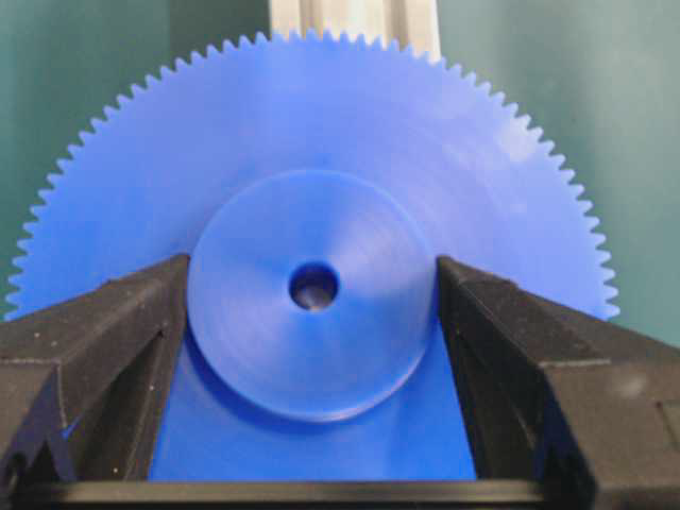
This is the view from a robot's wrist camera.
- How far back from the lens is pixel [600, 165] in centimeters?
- 25.1cm
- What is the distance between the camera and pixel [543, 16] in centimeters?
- 25.5cm
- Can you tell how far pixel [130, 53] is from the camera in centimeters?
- 27.0cm
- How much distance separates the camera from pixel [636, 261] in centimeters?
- 25.1cm
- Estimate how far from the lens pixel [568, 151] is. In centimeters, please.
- 25.1cm
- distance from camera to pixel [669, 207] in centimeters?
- 24.8cm
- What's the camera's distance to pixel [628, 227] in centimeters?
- 25.1cm
